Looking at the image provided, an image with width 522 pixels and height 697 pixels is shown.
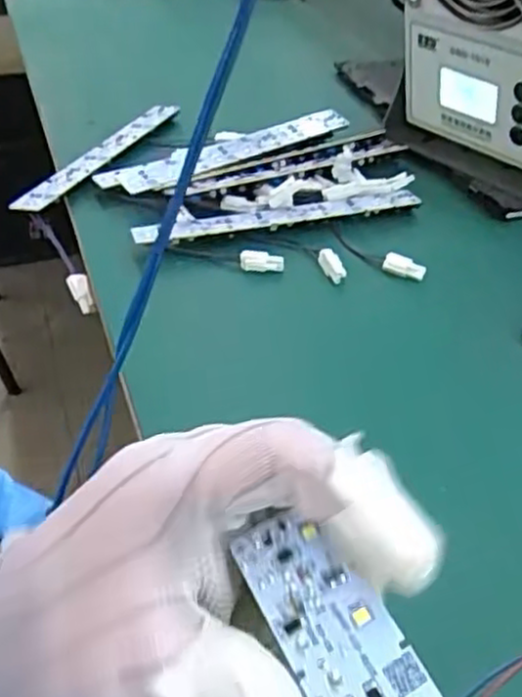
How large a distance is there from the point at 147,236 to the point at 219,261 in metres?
0.047

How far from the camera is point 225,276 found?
471mm

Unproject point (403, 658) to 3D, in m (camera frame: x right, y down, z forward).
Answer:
(0.030, 0.066, 0.157)

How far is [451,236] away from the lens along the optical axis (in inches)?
19.61

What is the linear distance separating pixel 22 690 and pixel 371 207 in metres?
0.405

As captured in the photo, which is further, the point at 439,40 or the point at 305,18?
the point at 305,18

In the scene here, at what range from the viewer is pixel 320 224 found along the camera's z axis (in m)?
0.500

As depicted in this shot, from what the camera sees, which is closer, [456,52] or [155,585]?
[155,585]

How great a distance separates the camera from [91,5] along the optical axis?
41.32 inches

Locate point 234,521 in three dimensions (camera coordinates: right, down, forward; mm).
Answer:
(-6, 41, 179)

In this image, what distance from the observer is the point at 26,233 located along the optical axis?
5.895 ft

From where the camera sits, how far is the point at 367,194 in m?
0.522

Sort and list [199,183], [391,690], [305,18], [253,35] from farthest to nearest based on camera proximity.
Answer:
[305,18]
[253,35]
[199,183]
[391,690]

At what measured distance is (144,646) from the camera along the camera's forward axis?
0.165 meters

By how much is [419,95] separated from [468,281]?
0.678ft

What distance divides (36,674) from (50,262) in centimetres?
185.0

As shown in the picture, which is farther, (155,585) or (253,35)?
(253,35)

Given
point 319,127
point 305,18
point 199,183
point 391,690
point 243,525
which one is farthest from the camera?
point 305,18

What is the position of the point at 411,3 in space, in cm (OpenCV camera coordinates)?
(10.8, -24.9, 52.7)

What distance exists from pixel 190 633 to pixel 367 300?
0.312 meters

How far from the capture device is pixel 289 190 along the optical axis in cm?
50.7

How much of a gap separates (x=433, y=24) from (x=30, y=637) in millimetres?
503

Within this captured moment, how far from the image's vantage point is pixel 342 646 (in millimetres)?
163
